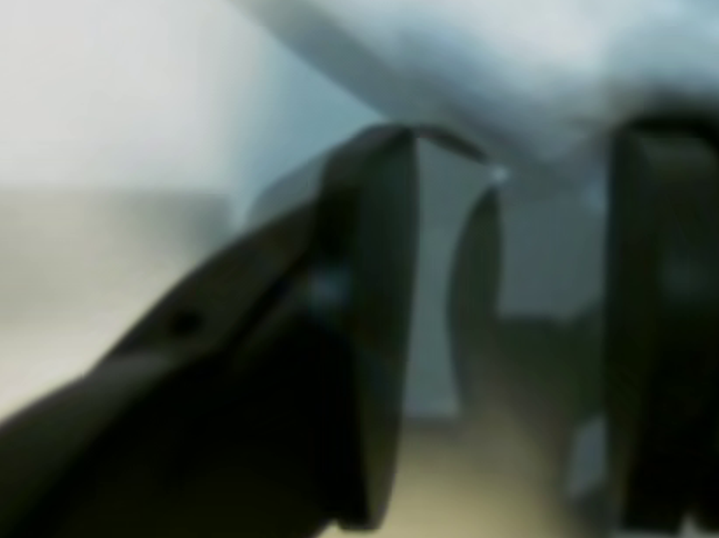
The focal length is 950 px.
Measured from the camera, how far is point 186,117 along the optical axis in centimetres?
12.9

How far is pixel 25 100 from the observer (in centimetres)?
13.0

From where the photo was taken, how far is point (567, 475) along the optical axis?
0.140m

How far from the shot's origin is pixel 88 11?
0.125m

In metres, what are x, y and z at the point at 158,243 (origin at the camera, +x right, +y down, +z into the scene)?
(-0.026, -0.004, 0.135)

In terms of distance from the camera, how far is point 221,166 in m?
0.131

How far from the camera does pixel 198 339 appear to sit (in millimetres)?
87

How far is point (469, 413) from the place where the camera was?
0.450ft

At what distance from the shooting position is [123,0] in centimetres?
12.4

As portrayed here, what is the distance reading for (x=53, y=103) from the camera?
0.130 meters

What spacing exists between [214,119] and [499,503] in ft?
0.227

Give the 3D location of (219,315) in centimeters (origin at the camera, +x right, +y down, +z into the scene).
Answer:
(-1.2, 0.4, 9.0)

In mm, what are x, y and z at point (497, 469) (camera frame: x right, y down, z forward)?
(21, 30, 141)
